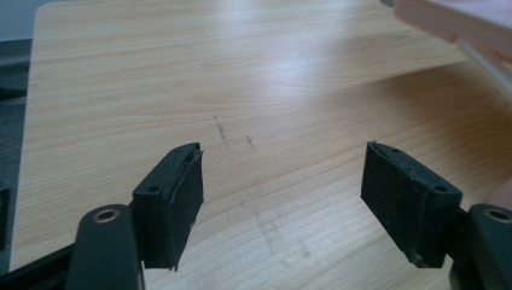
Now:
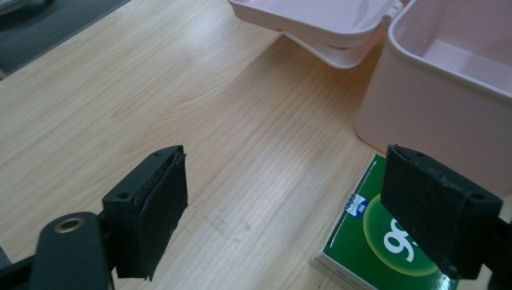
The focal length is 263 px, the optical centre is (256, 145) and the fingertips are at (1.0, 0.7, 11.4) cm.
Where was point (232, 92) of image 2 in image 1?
[337, 99]
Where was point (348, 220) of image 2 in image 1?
out of view
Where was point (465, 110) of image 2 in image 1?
out of view
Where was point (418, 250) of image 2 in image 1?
out of view
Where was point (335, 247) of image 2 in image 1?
out of view
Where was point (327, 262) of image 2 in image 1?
out of view
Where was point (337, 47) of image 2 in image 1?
out of view
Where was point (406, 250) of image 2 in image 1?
out of view
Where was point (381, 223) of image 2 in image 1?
out of view
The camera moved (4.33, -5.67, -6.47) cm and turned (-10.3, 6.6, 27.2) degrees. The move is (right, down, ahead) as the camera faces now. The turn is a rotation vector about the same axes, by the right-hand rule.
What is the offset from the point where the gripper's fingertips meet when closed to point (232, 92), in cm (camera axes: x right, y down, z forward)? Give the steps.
Same point in image 1: (337, 99)
Lens distortion: small
Corrected for the turn = (337, 99) rotated by (10.3, -6.6, -27.2) degrees = (268, 25)
Parallax in y = 25 - 92 = -67 px
Pixels from centre = 25 - 145 = -120 px
Depth = (focal length * move down - pixels from centre * move ahead) / parallax = (263 * (-5.67) - (-120) * (-6.47)) / (-67) = (-1491.21 - 776.4) / (-67) = -2267.61 / (-67) = 33.8 cm
Right of the camera = (x - centre x) * depth / focal length = (232 - 256) * 33.8 / 263 = -3.1 cm
Down from the camera = (y - centre y) * depth / focal length = (92 - 145) * 33.8 / 263 = -6.8 cm
Offset = (right, down, depth) - fingertips = (-3.1, -6.8, 33.8) - (1.0, 0.7, 11.4) = (-4.1, -7.5, 22.4) cm
Is that point where the fingertips would close? no
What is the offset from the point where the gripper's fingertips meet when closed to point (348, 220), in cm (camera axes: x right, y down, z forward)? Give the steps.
Same point in image 1: out of view, so can't triangulate
Depth by eye ≈ 17.6 cm
Right of the camera = (x - centre x) * depth / focal length = (348 - 256) * 17.6 / 263 = 6.2 cm
Down from the camera = (y - centre y) * depth / focal length = (220 - 145) * 17.6 / 263 = 5.0 cm
Offset = (right, down, depth) - fingertips = (6.2, 5.0, 17.6) - (1.0, 0.7, 11.4) = (5.2, 4.3, 6.2) cm
Is that point where the fingertips would close? no
